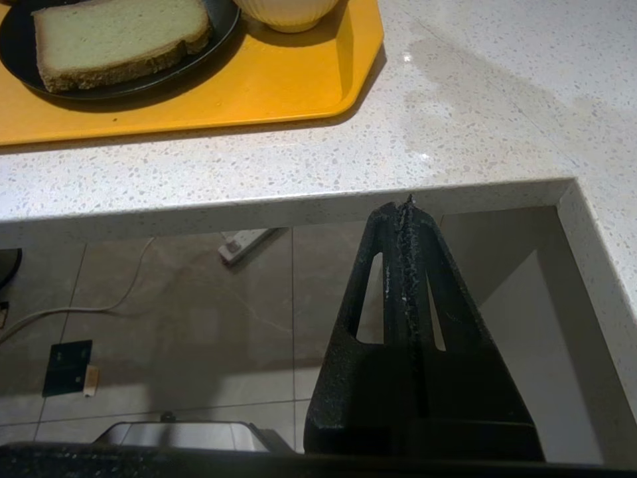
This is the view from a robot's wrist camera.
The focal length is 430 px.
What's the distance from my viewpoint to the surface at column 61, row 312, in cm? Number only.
126.1
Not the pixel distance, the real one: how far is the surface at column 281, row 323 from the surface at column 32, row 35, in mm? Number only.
891
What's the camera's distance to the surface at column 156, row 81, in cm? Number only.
34.6
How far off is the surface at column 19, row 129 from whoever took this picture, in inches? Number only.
13.5
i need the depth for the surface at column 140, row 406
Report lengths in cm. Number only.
110.6
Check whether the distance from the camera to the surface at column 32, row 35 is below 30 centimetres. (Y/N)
N
